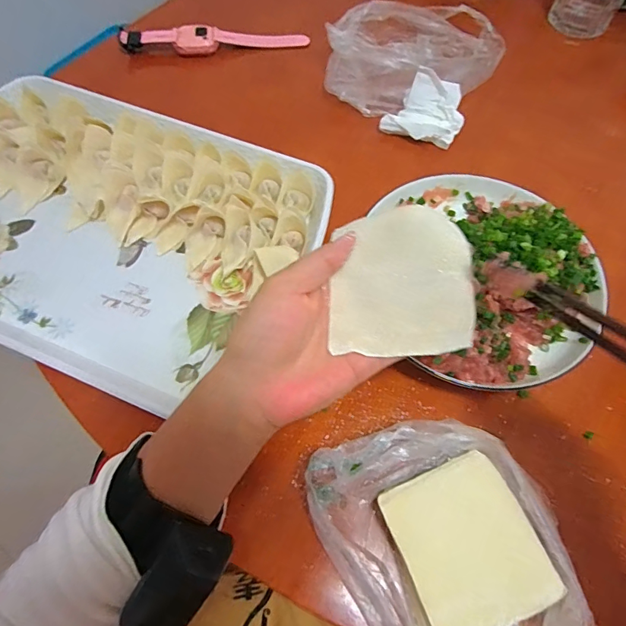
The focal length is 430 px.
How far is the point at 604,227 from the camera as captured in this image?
1.410 ft

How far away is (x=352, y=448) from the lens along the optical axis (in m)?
0.292

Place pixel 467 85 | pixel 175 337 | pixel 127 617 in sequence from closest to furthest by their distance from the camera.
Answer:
pixel 127 617
pixel 175 337
pixel 467 85

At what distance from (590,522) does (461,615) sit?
0.116 m

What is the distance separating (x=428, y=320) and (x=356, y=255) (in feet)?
0.190

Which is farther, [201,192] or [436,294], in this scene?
[201,192]

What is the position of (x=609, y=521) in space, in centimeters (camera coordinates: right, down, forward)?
(20.2, 14.2, 29.4)

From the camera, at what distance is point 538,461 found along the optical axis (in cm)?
31.5

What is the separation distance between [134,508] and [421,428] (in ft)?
0.589

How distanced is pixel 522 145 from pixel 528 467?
0.343 metres

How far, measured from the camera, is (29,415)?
146.8 centimetres

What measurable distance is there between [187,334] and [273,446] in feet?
0.364

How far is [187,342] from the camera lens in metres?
0.341

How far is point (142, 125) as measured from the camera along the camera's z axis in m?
0.397

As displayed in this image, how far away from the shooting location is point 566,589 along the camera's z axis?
0.258m

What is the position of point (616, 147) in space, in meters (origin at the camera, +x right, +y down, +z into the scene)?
(0.337, -0.184, 0.481)

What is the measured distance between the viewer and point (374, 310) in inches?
10.05

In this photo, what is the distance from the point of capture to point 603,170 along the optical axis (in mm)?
467

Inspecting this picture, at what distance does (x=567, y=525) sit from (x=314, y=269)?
24.7 cm

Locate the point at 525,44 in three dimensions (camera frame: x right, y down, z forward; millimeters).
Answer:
(271, -343, 553)

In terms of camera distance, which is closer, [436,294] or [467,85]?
[436,294]

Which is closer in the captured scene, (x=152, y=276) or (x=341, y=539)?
(x=341, y=539)

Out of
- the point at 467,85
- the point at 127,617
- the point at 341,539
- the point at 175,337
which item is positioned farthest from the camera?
the point at 467,85
